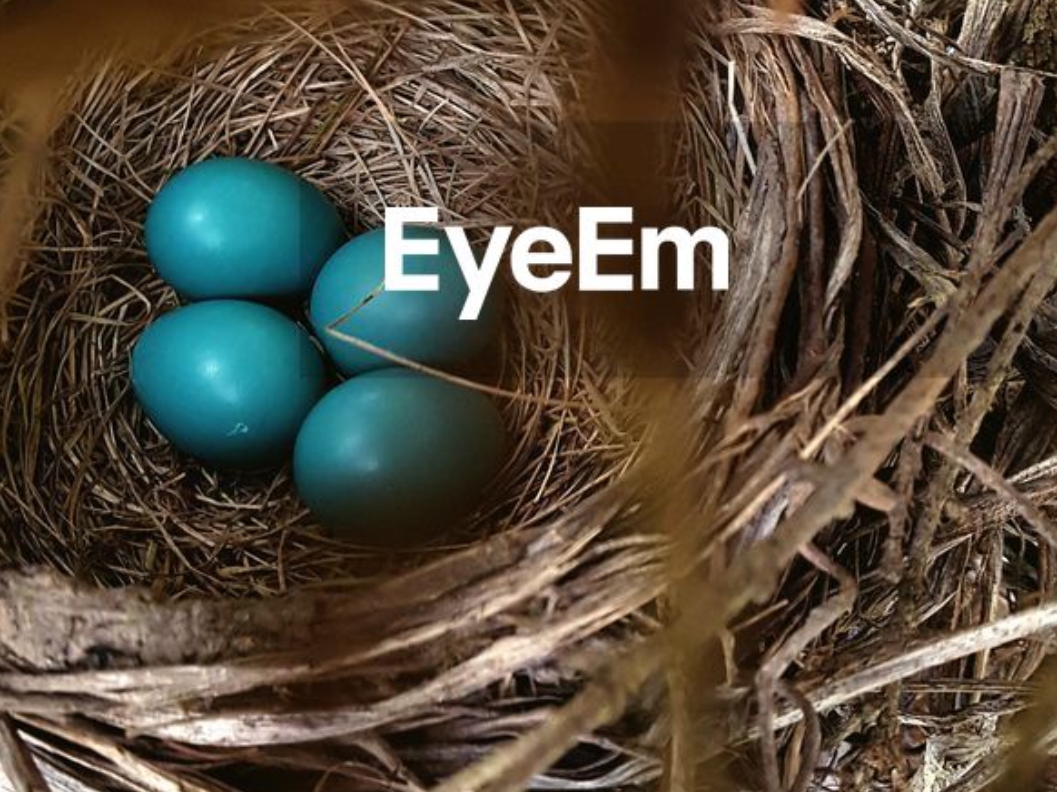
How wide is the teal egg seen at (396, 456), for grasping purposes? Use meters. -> 0.022 m
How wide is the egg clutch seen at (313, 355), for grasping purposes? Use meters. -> 0.044 m
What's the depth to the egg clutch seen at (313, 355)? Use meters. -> 0.298 m
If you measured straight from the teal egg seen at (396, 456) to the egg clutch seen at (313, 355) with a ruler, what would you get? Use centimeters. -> 3.0 cm
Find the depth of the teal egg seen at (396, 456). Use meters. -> 0.274 m
